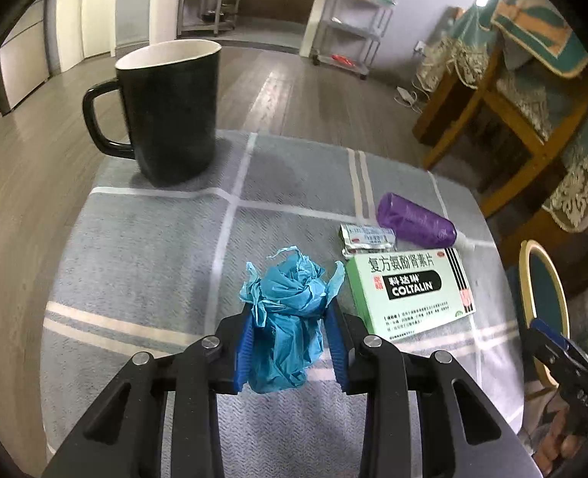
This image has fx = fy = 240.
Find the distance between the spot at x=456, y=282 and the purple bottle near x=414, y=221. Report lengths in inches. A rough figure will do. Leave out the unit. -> 3
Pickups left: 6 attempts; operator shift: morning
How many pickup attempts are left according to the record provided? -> There are 6 attempts left.
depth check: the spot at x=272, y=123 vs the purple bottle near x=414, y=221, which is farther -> spot at x=272, y=123
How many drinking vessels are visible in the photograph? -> One
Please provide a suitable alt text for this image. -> A black robotic gripper holds a crumpled blue wrapper above a table covered with a grey checked cloth.
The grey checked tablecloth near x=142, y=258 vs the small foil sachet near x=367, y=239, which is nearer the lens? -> grey checked tablecloth
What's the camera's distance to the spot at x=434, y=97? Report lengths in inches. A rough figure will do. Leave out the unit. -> 28
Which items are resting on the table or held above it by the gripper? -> A black mug, a green and white Coltalin box, a small silver sachet, a purple cylindrical container and a crumpled blue wrapper are in view.
